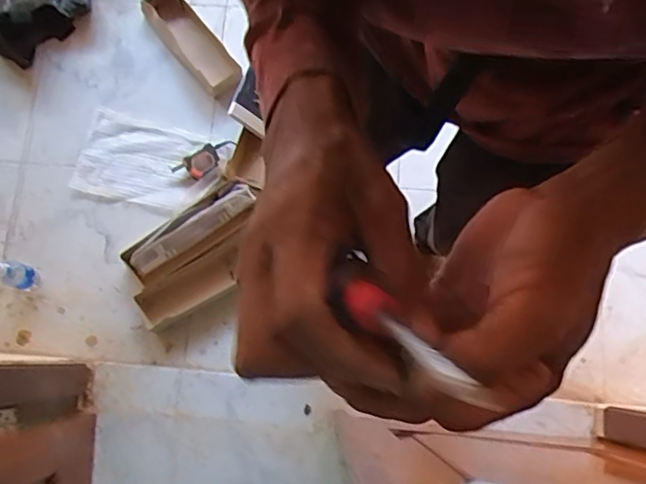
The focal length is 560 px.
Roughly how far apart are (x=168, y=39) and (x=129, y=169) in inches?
14.68

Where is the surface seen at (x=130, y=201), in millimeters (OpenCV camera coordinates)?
(-499, -105, 1432)

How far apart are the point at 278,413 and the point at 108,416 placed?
39.3 centimetres

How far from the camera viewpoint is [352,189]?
9.48 inches

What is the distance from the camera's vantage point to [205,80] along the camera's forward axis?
57.35 inches

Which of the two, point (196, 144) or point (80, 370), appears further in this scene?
point (196, 144)

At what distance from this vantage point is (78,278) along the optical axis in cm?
135.8

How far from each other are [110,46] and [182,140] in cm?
32.5

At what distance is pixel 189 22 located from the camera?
150.0 centimetres

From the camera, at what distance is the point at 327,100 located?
11.50 inches

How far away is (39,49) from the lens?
56.36 inches

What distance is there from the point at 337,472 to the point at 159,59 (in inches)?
46.32

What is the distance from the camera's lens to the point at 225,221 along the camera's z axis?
1393mm

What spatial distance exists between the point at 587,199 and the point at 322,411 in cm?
113.8

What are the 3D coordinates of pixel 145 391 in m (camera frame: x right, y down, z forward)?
(-0.420, 0.353, 1.306)

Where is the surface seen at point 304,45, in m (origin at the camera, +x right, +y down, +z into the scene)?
(-0.011, -0.114, 0.330)

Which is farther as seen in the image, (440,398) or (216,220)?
(216,220)

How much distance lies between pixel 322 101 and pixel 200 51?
1310mm

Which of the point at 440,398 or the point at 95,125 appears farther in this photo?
the point at 95,125

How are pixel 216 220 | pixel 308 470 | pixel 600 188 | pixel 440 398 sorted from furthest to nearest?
pixel 216 220 > pixel 308 470 > pixel 600 188 > pixel 440 398

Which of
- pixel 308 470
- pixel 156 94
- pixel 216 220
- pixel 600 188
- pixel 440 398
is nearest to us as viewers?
pixel 440 398

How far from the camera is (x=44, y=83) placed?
1.386m

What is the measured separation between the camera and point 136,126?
149.5 centimetres
